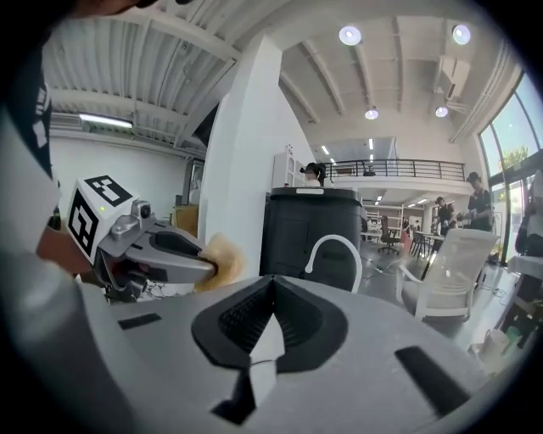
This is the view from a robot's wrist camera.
The photo places the surface at (278, 148) at a depth of 6.8 feet.
The photo places the scrubber at pixel (220, 258) at a depth of 0.5 feet.
The photo places the surface at (206, 122) at a depth of 6.2 feet.
The photo places the surface at (186, 108) at a depth of 5.6 feet.
The photo places the surface at (393, 192) at a depth of 14.0 feet.
The photo places the surface at (294, 164) at a depth of 7.4 feet.
